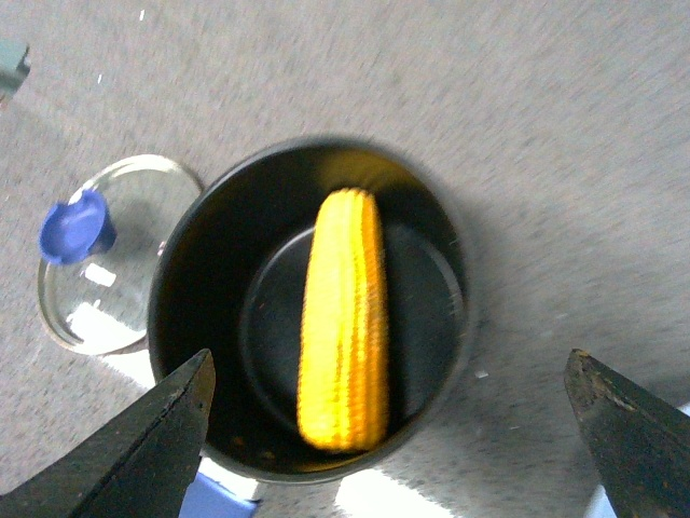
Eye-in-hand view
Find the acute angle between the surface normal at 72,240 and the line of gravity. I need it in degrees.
7
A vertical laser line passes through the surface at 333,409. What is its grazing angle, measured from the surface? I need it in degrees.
77
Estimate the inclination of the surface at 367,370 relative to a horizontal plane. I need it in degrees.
55
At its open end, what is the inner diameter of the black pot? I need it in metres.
0.158
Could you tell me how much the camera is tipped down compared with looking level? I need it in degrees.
64
